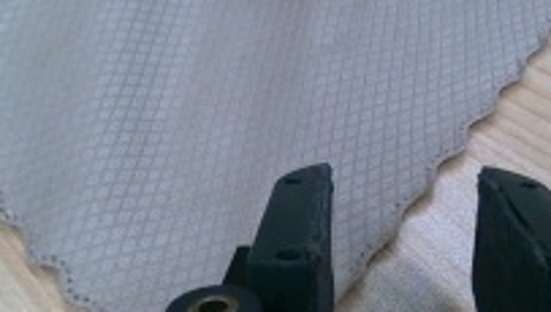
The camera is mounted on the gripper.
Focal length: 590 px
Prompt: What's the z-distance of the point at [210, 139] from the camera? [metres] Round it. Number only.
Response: 0.15

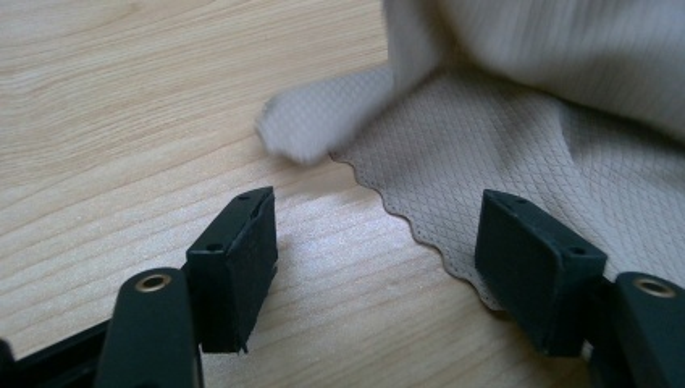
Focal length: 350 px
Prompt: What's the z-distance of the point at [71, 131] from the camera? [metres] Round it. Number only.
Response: 0.13

